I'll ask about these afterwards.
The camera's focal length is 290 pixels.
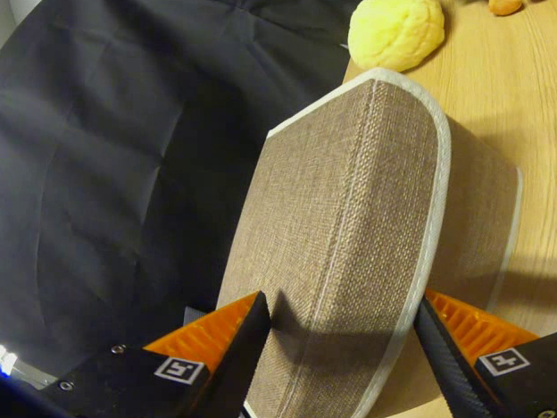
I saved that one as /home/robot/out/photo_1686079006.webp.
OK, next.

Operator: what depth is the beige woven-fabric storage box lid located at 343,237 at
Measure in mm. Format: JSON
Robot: {"answer_mm": 120}
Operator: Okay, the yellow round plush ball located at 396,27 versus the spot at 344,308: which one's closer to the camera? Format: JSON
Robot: {"answer": "spot at 344,308"}
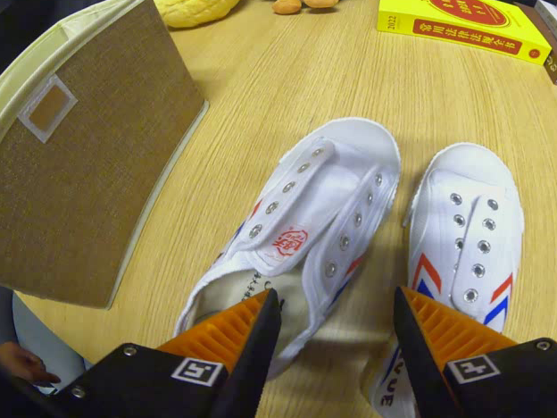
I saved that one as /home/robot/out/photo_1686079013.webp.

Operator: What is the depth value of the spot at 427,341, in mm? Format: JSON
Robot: {"answer_mm": 89}
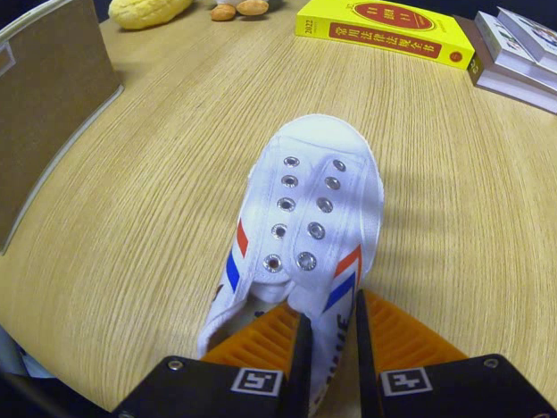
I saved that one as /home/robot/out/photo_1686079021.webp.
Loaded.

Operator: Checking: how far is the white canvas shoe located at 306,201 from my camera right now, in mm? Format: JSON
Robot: {"answer_mm": 148}
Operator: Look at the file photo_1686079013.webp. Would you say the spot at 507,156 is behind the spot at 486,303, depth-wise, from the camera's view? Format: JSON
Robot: {"answer": true}
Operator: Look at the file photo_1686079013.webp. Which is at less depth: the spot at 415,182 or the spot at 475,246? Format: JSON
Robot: {"answer": "spot at 475,246"}
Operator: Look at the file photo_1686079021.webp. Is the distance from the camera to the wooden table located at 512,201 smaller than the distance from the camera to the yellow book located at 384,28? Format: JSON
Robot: {"answer": true}
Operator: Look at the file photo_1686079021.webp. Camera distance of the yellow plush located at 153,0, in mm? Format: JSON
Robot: {"answer_mm": 346}
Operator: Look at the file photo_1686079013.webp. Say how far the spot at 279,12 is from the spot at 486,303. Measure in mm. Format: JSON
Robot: {"answer_mm": 499}
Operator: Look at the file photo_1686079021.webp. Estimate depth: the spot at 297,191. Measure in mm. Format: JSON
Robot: {"answer_mm": 151}
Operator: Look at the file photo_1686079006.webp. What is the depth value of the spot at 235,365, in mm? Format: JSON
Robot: {"answer_mm": 99}
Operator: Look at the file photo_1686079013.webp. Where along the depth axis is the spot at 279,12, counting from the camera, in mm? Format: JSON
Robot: {"answer_mm": 367}
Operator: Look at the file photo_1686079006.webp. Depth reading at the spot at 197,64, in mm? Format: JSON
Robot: {"answer_mm": 838}
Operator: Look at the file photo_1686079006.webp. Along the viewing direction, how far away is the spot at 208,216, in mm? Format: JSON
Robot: {"answer_mm": 952}
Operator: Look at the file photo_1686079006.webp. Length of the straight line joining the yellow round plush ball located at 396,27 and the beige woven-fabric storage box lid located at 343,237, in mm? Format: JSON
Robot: {"answer_mm": 335}
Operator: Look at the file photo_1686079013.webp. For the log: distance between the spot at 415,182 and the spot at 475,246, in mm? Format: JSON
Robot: {"answer_mm": 95}
